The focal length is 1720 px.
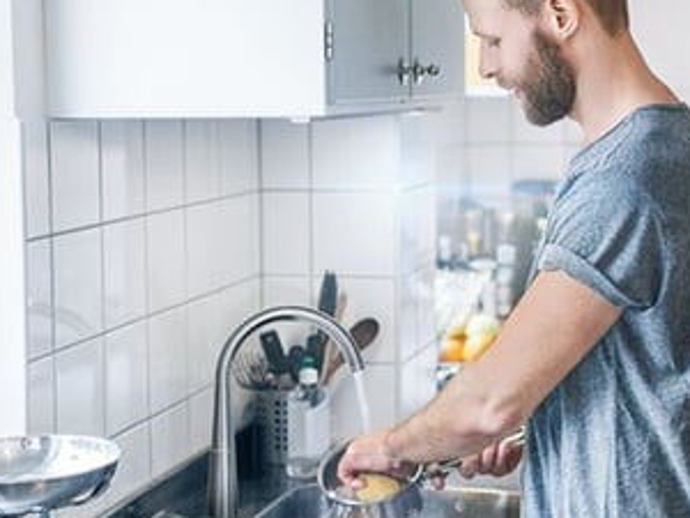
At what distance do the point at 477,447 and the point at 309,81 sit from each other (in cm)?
54

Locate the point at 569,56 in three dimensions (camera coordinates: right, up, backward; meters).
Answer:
(0.26, 0.24, -2.03)

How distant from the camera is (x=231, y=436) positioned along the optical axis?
2639 millimetres

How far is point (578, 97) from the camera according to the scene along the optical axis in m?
2.04

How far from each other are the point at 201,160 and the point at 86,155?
435mm

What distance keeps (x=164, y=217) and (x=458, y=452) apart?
0.80 meters

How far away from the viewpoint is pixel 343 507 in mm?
2241

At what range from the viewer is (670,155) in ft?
6.21

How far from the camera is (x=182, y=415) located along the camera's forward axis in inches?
107

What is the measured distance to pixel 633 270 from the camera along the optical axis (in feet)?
6.07

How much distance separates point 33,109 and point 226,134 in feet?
2.35

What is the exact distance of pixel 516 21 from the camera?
2.04 m

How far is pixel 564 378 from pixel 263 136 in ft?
4.04

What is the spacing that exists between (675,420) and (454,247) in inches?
99.6

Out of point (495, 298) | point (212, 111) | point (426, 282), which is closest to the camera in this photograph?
point (212, 111)

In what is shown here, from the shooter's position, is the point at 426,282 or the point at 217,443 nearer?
the point at 217,443

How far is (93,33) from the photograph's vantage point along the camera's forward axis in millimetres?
2244

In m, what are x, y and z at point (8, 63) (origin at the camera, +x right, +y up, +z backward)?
(-0.41, 0.24, -2.14)

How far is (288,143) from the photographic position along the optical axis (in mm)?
3024

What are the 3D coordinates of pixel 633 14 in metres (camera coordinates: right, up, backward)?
(0.74, 0.63, -4.42)

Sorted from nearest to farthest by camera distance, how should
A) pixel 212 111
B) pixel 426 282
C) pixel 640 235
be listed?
pixel 640 235
pixel 212 111
pixel 426 282

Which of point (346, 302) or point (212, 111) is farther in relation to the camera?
point (346, 302)

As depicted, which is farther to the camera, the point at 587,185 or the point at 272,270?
the point at 272,270
